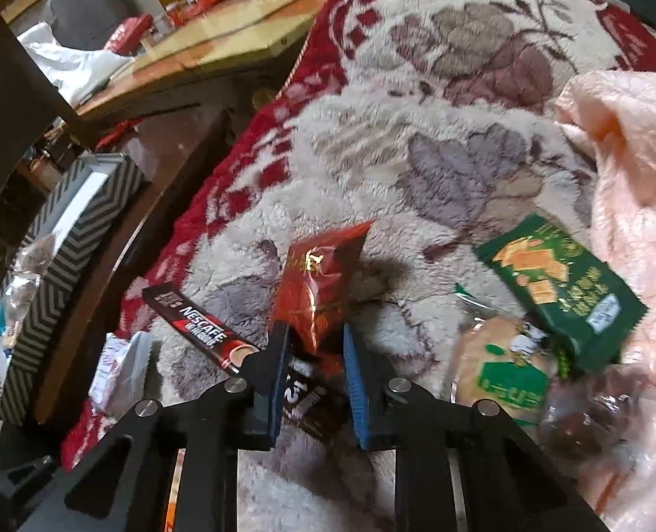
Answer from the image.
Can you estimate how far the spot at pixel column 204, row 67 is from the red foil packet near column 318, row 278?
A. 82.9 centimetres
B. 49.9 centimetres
B
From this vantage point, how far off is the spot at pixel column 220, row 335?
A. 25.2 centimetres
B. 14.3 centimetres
B
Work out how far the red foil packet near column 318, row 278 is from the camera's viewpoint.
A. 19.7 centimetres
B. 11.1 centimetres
B
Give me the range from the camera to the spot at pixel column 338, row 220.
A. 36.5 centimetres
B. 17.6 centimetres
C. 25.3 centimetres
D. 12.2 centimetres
B
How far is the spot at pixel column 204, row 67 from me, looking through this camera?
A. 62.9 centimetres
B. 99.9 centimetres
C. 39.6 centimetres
C
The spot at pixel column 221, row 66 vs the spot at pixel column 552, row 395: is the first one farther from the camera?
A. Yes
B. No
A
